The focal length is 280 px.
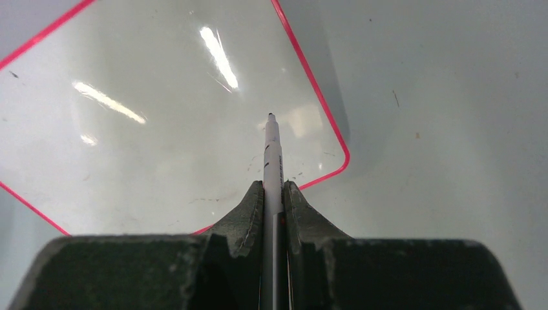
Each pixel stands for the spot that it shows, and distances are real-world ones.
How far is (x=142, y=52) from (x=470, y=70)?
0.39 metres

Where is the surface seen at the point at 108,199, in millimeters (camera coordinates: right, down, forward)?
(-228, 58, 374)

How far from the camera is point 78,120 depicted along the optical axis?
0.32 metres

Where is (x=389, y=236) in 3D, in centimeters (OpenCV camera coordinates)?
(14.3, 10.0, 34.7)

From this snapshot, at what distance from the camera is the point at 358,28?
16.47 inches

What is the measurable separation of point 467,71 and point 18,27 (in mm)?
816

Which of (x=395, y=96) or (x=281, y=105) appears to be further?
(x=395, y=96)

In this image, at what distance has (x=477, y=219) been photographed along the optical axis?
0.32 metres

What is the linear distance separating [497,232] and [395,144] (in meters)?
0.15

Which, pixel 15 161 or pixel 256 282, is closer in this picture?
pixel 256 282

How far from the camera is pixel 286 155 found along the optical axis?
344mm

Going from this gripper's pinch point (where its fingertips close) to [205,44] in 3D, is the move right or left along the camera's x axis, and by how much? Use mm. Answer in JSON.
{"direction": "left", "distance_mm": 70}

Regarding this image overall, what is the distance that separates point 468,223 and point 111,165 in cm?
43.8

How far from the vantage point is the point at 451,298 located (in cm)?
3.0

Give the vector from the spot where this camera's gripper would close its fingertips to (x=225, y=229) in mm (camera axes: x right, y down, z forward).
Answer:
(-15, 5, -65)

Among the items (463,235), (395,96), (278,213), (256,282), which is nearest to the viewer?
(256,282)

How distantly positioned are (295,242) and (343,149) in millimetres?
280

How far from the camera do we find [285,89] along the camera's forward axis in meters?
0.30

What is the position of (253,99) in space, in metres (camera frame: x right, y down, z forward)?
(-0.025, -0.062, 0.307)

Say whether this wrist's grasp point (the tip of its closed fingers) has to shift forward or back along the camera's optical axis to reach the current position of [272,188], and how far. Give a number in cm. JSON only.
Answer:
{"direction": "back", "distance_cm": 2.2}

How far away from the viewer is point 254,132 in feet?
1.07

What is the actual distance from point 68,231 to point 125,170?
0.511 feet

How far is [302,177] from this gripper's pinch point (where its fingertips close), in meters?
0.21

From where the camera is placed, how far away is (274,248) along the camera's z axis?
103mm

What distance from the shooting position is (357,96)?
1.304ft

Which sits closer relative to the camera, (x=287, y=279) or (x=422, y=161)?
(x=287, y=279)

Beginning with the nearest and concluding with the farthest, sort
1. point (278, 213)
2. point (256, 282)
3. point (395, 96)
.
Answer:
point (256, 282) < point (278, 213) < point (395, 96)
